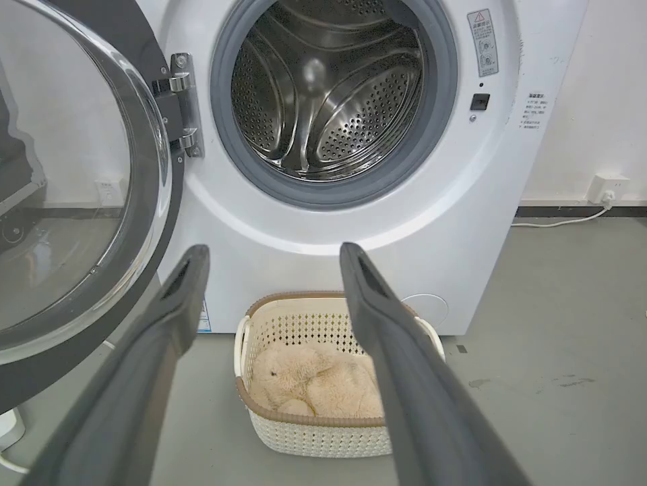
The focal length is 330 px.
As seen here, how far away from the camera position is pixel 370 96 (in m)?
0.77

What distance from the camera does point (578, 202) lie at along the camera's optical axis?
1175 millimetres

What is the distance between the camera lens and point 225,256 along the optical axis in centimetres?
55.6

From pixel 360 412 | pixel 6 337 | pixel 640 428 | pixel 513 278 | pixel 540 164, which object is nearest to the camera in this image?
pixel 6 337

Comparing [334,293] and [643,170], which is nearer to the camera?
[334,293]

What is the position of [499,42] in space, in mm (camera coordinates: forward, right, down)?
(428, 221, -253)

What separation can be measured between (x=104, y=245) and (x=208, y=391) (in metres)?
0.36

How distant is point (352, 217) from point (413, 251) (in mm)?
118

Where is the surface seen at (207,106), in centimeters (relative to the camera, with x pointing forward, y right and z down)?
(44.2, -16.2, -19.1)

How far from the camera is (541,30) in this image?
1.344 ft

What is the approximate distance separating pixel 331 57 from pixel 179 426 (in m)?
0.79

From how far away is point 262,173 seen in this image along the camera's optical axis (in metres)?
0.50

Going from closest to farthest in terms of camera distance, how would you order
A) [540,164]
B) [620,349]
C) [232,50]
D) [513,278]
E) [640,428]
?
[232,50]
[640,428]
[620,349]
[513,278]
[540,164]

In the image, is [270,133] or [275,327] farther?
[270,133]

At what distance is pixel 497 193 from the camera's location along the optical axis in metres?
0.53

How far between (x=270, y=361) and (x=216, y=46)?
0.47m

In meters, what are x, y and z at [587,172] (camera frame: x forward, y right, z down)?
(1.125, 0.841, -0.226)

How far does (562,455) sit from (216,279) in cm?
63.0

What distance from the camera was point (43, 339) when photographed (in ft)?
0.79

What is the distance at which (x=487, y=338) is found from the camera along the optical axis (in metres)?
0.75

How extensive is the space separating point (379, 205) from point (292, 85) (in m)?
0.41

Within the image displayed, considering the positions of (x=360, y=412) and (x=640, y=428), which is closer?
(x=360, y=412)

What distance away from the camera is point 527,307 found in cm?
83.4
